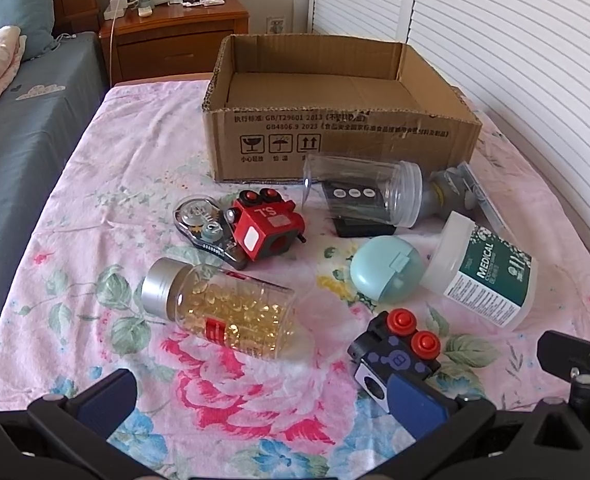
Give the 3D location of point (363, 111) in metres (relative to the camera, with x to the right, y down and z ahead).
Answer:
(0.058, -0.109, 0.310)

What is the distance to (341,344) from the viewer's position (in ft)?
0.811

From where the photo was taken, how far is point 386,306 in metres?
0.271

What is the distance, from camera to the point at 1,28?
30.92 inches

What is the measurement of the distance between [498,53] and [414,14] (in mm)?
295

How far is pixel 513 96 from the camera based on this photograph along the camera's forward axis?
57.2 cm

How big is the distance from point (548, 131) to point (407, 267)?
462 mm

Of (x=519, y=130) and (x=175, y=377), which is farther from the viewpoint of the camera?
(x=519, y=130)

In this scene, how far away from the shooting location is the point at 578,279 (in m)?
0.302

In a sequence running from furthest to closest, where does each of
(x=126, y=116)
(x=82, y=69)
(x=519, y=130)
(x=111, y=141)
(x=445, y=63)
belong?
(x=82, y=69)
(x=445, y=63)
(x=519, y=130)
(x=126, y=116)
(x=111, y=141)

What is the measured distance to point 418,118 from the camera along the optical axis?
31.4 centimetres

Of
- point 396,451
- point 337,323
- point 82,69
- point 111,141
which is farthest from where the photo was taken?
point 82,69

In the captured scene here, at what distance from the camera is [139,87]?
0.500 meters

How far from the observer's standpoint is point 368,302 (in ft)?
0.891

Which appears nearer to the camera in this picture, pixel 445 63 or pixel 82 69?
pixel 445 63

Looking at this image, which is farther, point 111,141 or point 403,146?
point 111,141

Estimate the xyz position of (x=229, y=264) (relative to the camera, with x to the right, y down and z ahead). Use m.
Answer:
(-0.049, 0.018, 0.289)

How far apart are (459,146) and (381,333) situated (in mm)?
210

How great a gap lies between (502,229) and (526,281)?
0.202 ft

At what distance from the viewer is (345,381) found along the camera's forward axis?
22.9 cm

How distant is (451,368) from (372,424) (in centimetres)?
7.1

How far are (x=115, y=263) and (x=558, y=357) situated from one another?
11.80 inches

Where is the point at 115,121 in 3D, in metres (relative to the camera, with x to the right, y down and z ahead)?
(-0.222, -0.155, 0.434)
